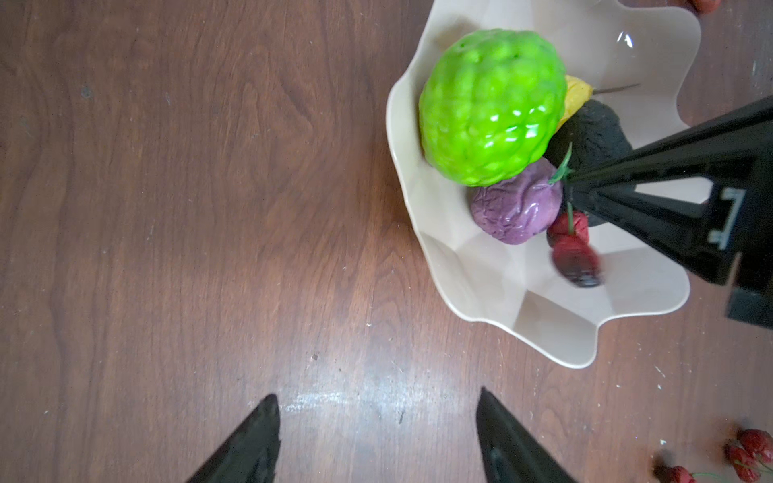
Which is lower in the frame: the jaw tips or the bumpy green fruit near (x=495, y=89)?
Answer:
the jaw tips
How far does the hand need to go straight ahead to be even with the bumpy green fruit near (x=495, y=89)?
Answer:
around 84 millimetres
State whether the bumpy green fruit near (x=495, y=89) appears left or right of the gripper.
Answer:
right
